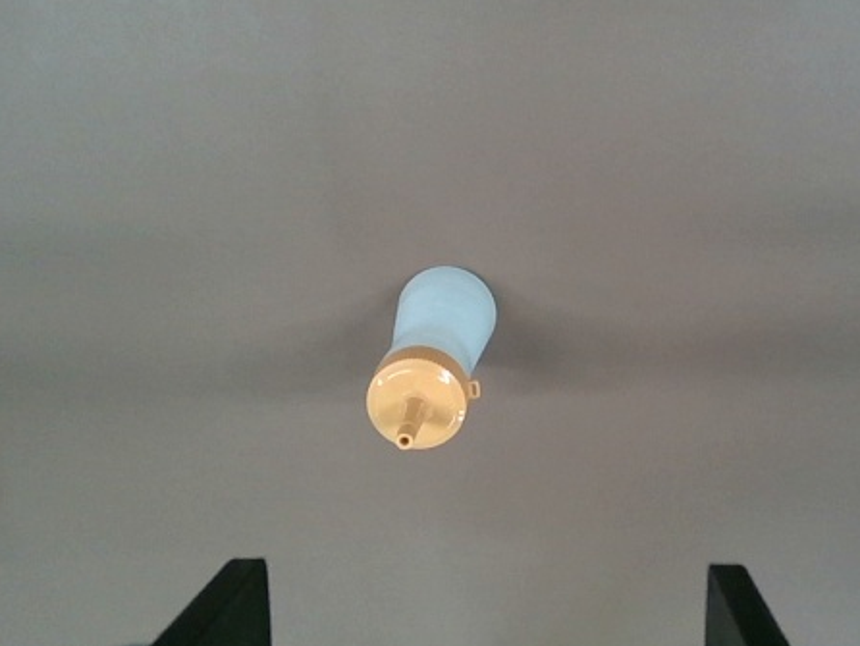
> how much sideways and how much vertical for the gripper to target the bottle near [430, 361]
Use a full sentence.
Centering the claw on the bottle near [430, 361] means moving it 45 millimetres left and 5 millimetres up.
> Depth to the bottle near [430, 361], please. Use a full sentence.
Seen from the camera, the bottle near [430, 361] lies at a depth of 391 millimetres.
